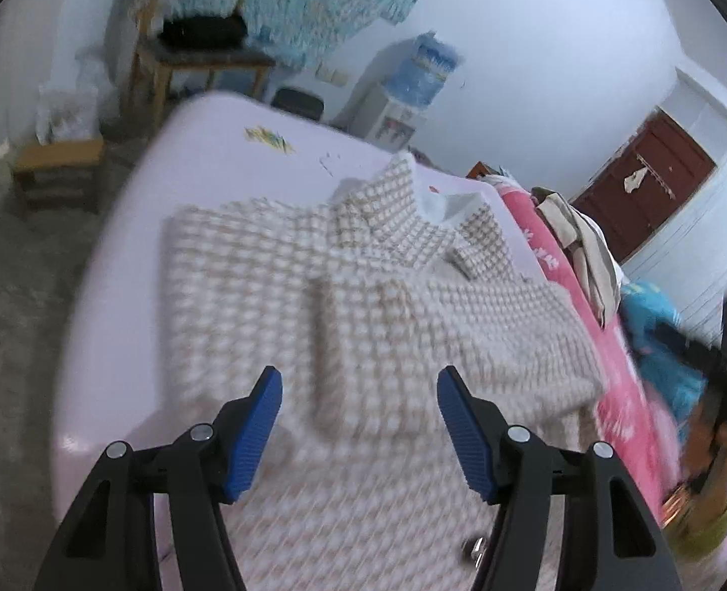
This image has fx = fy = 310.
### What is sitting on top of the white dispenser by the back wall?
A large blue water bottle is on top of the dispenser.

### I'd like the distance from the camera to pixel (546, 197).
604 mm

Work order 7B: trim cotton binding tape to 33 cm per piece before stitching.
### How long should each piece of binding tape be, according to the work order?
Each piece of binding tape should be 33 cm long.

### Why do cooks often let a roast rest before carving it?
Resting helps the meat hold on to its juices, so less runs out when it is sliced.

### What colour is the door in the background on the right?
Dark reddish brown

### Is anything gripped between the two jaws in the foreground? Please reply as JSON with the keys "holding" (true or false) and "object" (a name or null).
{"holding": false, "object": null}

